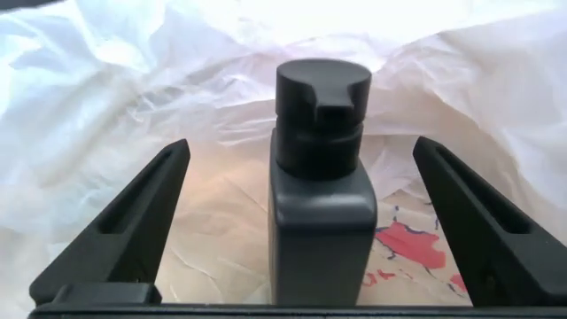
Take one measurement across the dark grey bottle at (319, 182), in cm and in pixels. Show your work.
Physical span ≈ 3.6 cm
Edges: (269, 182), (370, 182)
Span in pixels = 370 - 269 = 101 px
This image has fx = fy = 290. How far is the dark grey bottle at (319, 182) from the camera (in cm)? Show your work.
Distance from the camera = focal length · physical span / span in pixels = 290 · 3.6 / 101 = 10.3 cm
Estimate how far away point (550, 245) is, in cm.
7.2
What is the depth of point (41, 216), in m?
0.10
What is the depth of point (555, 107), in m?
0.13
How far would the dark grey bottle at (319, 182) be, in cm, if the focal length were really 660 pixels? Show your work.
Distance from the camera = focal length · physical span / span in pixels = 660 · 3.6 / 101 = 23.5 cm
